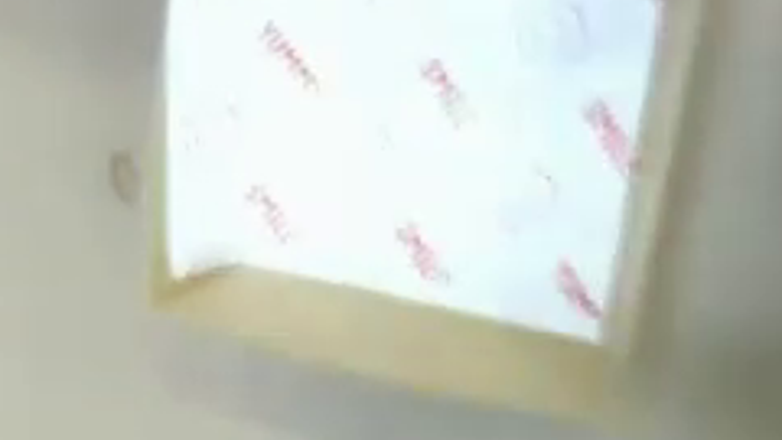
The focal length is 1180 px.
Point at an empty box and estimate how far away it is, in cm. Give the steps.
Location: (425, 66)
Edge pixels: (163, 40), (691, 128)
Apparent span = √((691 - 163)² + (128 - 40)²) = 535 px
Actual span ≈ 13.7 cm
Depth = focal length × actual span / apparent span = 1180 × 13.7 / 535 = 30.2 cm
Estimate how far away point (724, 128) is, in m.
0.288
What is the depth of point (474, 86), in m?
0.299
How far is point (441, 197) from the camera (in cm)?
30.9
